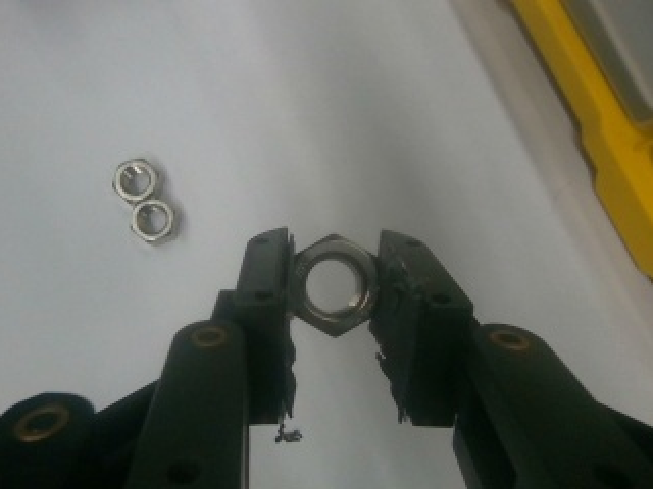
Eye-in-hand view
So which is further, the surface at 86,168 or the surface at 427,284?
Of the surface at 86,168 and the surface at 427,284, the one farther from the camera is the surface at 86,168.
Distance of the surface at 141,66 from the lens?
The surface at 141,66 sits 22.8 centimeters from the camera.
Estimate how far from the lens the surface at 203,331 is.
In camera coordinates, the surface at 203,331 has a depth of 7.3 centimeters.
